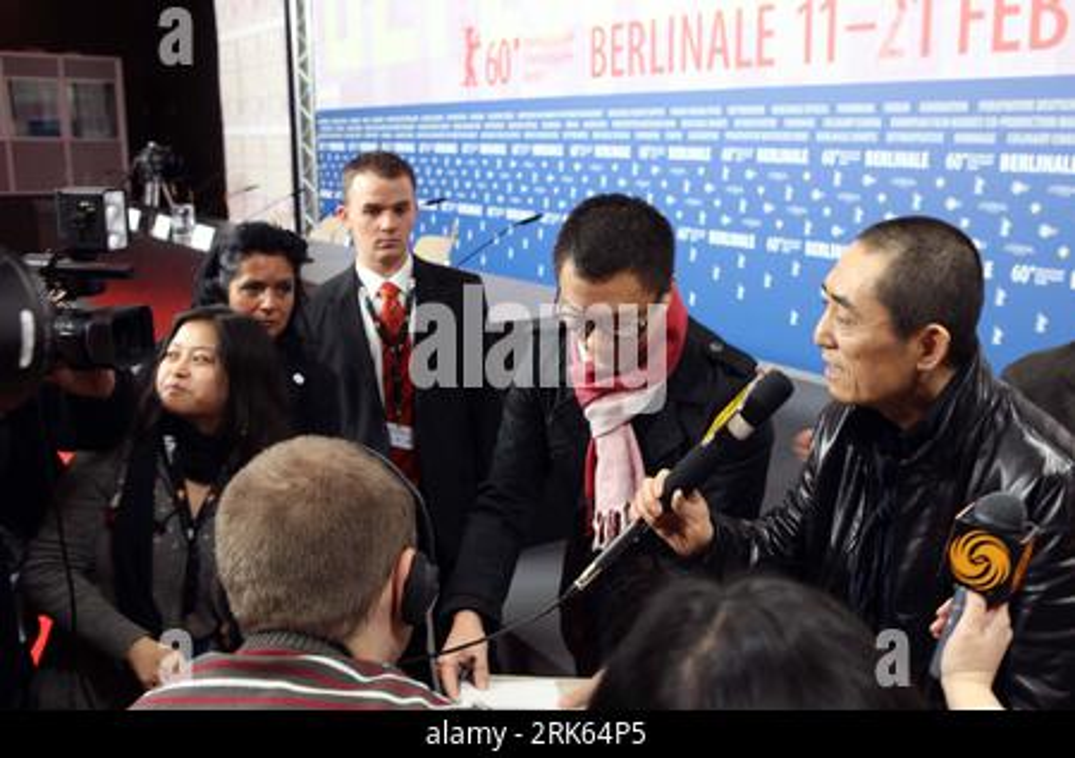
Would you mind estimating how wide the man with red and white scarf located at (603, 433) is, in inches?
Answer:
16in.
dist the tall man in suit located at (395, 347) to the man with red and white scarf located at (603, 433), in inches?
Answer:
27in.
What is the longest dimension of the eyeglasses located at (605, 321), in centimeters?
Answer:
13cm.
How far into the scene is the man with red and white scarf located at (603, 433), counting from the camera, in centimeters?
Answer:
235cm.
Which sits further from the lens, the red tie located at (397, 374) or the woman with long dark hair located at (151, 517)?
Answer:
The red tie.
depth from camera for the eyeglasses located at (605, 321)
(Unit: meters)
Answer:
2.28m.
